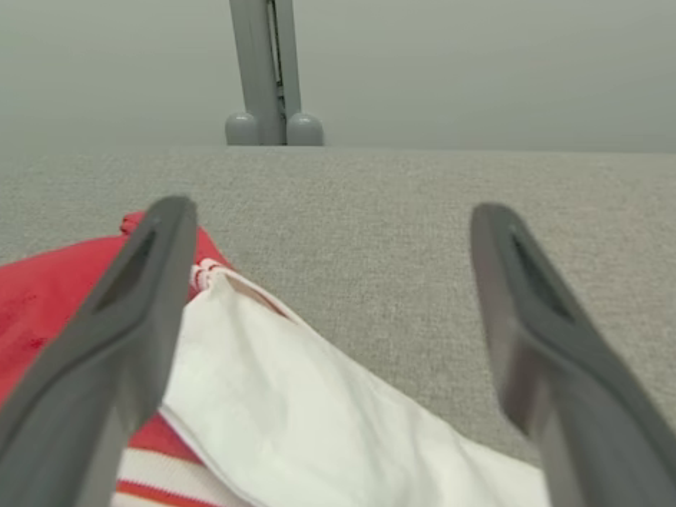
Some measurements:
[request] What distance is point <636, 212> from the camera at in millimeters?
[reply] Its depth is about 375 mm.
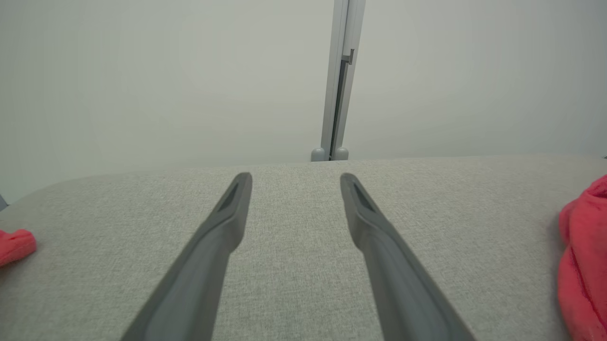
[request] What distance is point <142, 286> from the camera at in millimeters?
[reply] Its depth is about 180 mm.
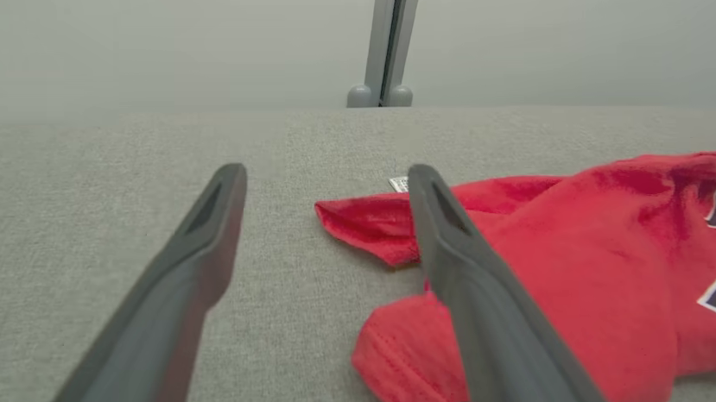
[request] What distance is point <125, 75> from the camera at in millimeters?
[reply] Its depth is about 618 mm.
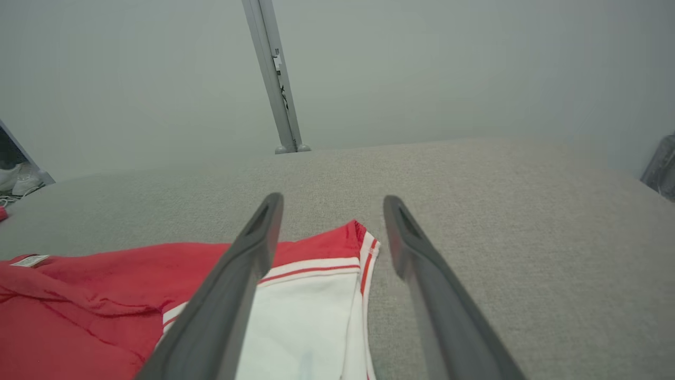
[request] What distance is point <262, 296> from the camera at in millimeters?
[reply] Its depth is about 199 mm.
